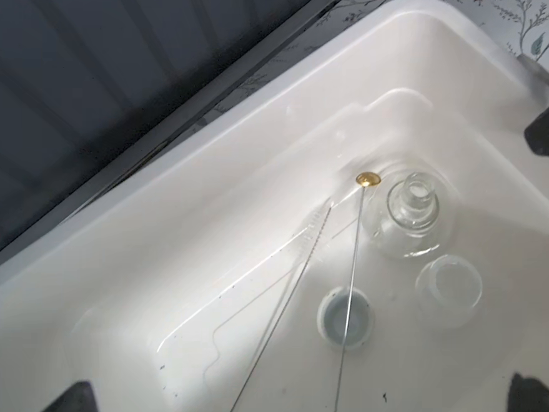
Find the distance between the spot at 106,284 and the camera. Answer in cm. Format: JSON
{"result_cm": 29.5}

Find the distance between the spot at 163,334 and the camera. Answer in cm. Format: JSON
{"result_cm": 38.0}

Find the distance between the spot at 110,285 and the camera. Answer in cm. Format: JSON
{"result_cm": 29.8}

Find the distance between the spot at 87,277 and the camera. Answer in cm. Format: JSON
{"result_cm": 27.7}

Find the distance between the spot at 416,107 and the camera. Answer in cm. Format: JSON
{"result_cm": 30.6}

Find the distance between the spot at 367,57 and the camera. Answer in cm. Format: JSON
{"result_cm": 26.2}

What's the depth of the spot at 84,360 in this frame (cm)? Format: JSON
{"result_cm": 29.0}

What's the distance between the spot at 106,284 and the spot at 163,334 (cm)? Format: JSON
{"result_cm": 10.2}

